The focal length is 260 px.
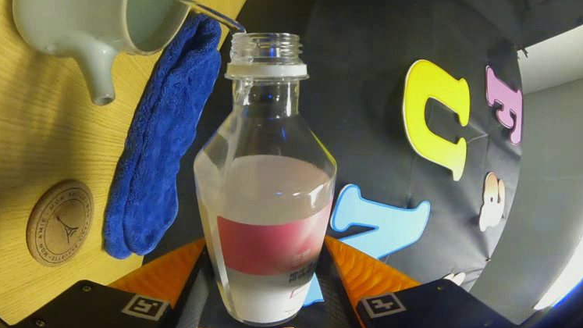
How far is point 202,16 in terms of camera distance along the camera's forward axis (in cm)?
24.1

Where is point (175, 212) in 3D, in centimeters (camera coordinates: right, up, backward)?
(-17.0, -8.7, -34.1)

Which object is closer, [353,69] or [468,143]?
[353,69]

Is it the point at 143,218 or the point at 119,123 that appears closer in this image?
the point at 119,123

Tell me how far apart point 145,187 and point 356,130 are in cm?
44.6

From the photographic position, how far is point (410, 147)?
582mm

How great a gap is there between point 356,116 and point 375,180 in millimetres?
172

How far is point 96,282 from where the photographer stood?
0.211m

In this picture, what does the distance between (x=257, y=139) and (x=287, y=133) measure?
1.1cm

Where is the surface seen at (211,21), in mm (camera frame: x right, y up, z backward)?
(-96, 198, -247)

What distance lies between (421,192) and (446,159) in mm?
140

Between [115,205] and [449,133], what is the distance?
31.20 inches

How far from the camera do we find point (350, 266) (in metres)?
0.105

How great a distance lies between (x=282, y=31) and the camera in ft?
1.694

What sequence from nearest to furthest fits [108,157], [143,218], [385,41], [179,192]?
[108,157]
[143,218]
[179,192]
[385,41]

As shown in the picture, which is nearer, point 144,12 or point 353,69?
point 144,12

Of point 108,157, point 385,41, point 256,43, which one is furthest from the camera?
point 385,41

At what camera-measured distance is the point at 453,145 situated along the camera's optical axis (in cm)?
62.8

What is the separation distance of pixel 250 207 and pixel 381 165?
1.733ft

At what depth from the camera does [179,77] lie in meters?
0.236

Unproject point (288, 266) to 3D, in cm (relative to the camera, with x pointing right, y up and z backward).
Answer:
(0.0, -4.8, -9.5)

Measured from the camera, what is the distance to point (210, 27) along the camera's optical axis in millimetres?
249

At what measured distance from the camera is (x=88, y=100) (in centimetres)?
12.8
